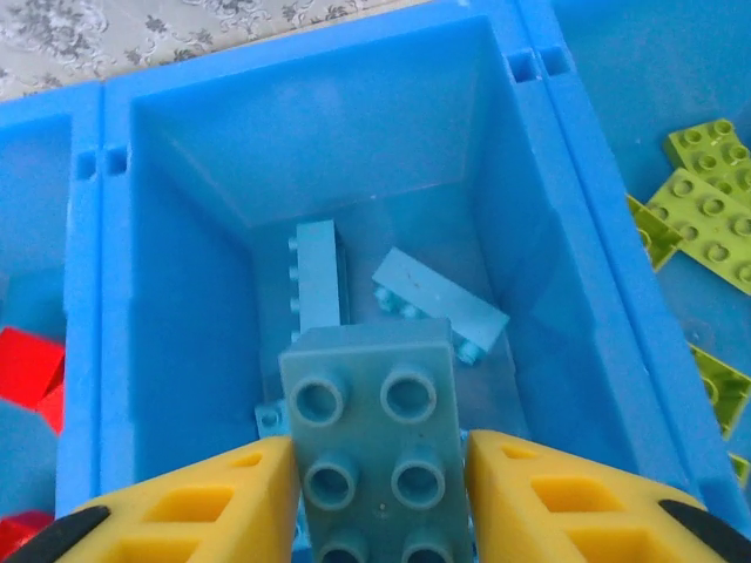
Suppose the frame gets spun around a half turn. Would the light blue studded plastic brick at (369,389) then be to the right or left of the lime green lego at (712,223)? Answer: Right.
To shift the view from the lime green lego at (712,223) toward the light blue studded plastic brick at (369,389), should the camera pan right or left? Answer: Left.
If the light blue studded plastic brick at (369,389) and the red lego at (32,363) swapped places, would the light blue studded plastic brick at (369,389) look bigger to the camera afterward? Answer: No.
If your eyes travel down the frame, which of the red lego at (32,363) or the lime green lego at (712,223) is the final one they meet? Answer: The red lego.
